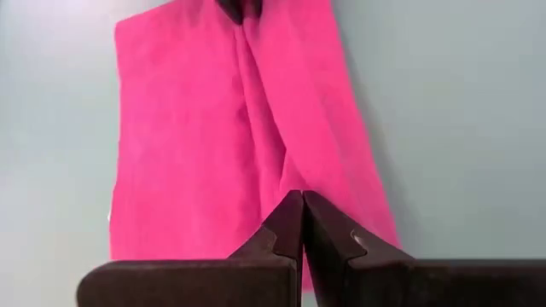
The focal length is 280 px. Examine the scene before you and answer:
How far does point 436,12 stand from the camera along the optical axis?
0.153m

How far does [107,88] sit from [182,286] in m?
0.245

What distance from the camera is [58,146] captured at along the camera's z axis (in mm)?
239

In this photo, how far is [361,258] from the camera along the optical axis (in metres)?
0.057

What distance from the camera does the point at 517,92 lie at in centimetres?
13.3

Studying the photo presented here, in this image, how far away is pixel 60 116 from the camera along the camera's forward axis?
0.807ft

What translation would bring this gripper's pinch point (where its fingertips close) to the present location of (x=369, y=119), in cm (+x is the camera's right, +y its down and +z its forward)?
(4.3, -3.9, 4.4)

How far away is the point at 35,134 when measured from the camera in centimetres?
25.3

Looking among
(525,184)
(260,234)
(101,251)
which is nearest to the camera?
(260,234)

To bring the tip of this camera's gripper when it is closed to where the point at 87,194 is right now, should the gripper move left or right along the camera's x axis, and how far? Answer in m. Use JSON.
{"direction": "left", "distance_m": 0.159}

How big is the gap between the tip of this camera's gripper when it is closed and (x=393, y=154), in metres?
0.067

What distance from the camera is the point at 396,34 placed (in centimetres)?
15.8

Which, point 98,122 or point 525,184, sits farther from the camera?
point 98,122

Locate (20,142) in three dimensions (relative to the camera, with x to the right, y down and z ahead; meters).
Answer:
(-0.240, -0.012, 0.258)

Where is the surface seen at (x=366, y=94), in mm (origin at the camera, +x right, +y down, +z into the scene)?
(52, -35, 157)

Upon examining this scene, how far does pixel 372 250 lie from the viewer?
6.2 cm

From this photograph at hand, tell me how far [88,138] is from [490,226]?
0.279 meters

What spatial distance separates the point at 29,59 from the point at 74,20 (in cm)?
6.6

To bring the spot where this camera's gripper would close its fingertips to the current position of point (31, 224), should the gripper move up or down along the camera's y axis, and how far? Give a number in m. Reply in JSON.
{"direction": "down", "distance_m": 0.039}

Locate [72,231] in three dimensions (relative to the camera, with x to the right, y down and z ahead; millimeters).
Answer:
(-160, 60, 216)

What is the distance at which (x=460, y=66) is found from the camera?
0.144 metres

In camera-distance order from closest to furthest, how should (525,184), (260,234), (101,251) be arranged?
1. (260,234)
2. (525,184)
3. (101,251)

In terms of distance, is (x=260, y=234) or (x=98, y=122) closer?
(x=260, y=234)

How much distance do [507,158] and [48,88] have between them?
0.357 m

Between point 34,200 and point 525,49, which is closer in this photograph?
point 525,49

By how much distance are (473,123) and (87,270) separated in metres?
0.268
